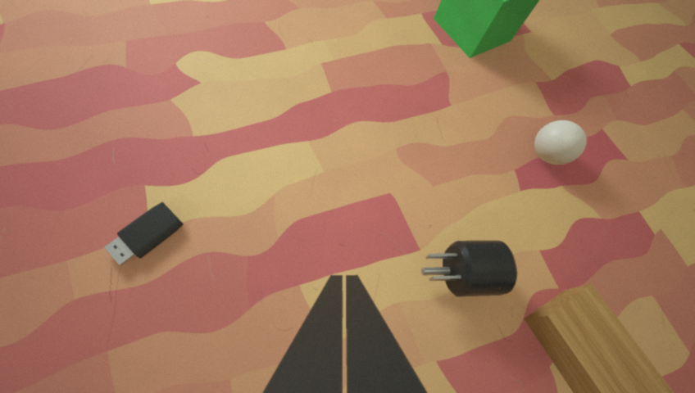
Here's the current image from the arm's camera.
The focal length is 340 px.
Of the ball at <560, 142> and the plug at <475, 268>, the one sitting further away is the ball.
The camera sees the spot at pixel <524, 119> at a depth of 27.9 cm.
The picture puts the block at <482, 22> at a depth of 27.3 cm.
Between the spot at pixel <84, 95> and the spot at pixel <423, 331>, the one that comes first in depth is the spot at pixel <423, 331>.
